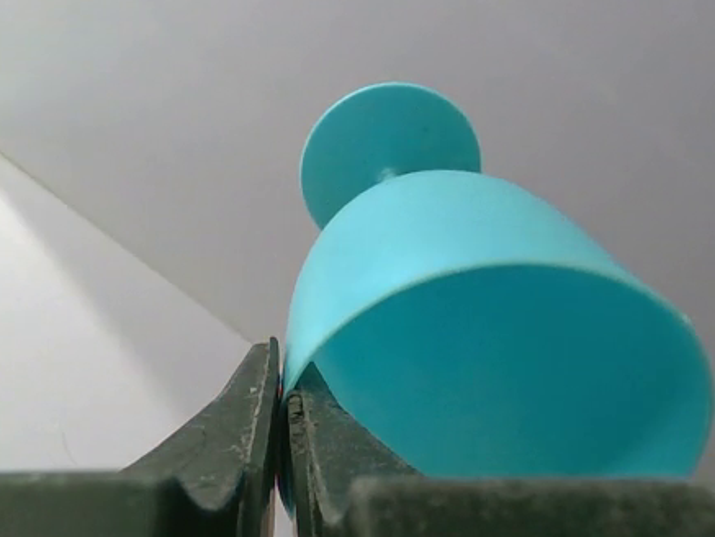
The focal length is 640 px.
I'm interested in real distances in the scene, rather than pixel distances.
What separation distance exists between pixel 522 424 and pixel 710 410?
49 millimetres

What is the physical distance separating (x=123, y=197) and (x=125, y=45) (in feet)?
0.47

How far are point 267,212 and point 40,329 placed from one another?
23.2 cm

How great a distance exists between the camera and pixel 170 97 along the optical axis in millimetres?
587

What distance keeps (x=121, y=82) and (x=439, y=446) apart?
53.1 cm

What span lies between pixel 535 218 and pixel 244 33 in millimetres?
490

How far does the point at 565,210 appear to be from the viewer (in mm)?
583

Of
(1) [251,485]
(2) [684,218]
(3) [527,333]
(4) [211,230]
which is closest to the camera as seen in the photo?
(1) [251,485]

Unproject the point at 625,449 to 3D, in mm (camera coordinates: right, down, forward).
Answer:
(59, 40, 146)

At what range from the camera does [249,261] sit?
2.061 ft

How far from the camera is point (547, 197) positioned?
0.58 m

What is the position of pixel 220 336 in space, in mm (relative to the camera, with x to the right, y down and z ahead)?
(-136, 67, 624)

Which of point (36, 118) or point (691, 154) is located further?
point (36, 118)

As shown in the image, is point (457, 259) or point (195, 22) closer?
point (457, 259)

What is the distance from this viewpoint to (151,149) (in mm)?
605

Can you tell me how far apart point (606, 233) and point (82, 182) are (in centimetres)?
49.7

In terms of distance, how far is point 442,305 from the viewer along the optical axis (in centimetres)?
18.4

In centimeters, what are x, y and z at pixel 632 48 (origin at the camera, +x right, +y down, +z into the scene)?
(21.7, -17.4, 53.5)

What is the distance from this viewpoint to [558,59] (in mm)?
544

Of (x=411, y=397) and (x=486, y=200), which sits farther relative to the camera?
(x=411, y=397)

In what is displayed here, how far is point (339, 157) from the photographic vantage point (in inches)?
10.44

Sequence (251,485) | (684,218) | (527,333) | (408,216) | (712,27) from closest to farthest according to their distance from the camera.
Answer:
1. (251,485)
2. (408,216)
3. (527,333)
4. (712,27)
5. (684,218)

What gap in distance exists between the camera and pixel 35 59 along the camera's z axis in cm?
59.2
